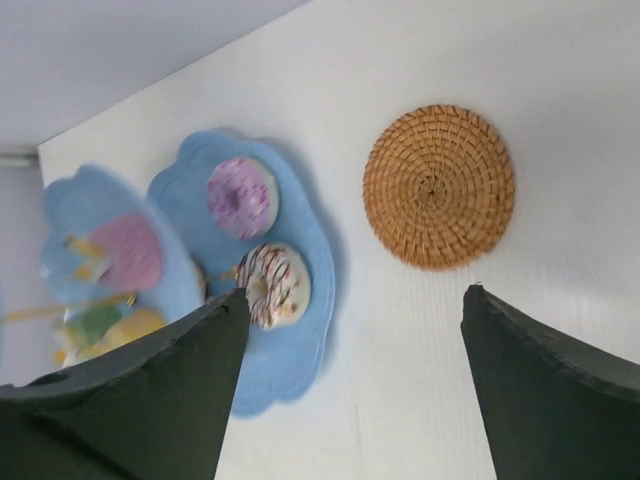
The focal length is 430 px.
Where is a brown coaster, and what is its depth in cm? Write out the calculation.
Pixel: (438, 175)
Edge pixels: (421, 108), (455, 266)
Span in the image = √((455 − 421)² + (266 − 108)²) = 162 px
Actual span ≈ 10.7 cm
Depth = focal length × actual span / span in the image = 430 × 10.7 / 162 = 28.4 cm
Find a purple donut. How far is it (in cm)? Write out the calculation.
Pixel: (241, 190)
Edge pixels: (234, 158), (250, 238)
Span in the image = √((250 − 234)² + (238 − 158)²) = 82 px
Actual span ≈ 6.6 cm
Depth = focal length × actual span / span in the image = 430 × 6.6 / 82 = 34.6 cm
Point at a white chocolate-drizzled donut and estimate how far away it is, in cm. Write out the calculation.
Pixel: (274, 279)
Edge pixels: (260, 246), (290, 323)
Span in the image = √((290 − 260)² + (323 − 246)²) = 83 px
Actual span ≈ 6.5 cm
Depth = focal length × actual span / span in the image = 430 × 6.5 / 83 = 33.7 cm
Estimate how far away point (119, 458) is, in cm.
6.8
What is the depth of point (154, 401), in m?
0.080
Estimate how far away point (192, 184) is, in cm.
42.0
